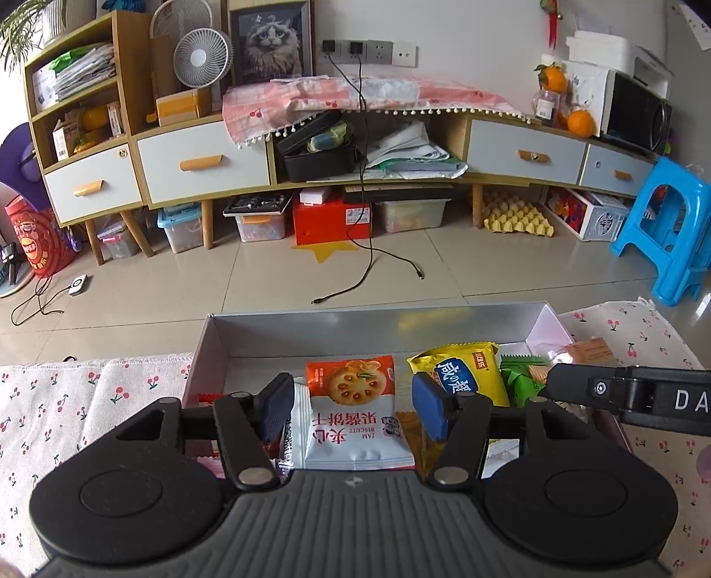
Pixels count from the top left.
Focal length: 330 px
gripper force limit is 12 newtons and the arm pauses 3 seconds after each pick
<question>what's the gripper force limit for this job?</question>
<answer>12 newtons</answer>
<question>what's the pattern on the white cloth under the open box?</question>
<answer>small red cherries</answer>
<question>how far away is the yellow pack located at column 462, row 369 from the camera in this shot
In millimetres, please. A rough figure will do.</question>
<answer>Around 199 millimeters.</answer>
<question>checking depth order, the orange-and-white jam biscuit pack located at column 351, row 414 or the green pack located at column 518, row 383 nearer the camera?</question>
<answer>The orange-and-white jam biscuit pack.</answer>
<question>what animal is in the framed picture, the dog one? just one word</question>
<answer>cat</answer>
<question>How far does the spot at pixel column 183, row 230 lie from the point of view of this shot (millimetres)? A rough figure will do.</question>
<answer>Around 910 millimeters.</answer>
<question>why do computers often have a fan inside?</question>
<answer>it moves air past the hot parts so they don't overheat.</answer>
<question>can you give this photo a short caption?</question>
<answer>a black gripper reaches toward an open box of snack packets on a patterned cloth.</answer>
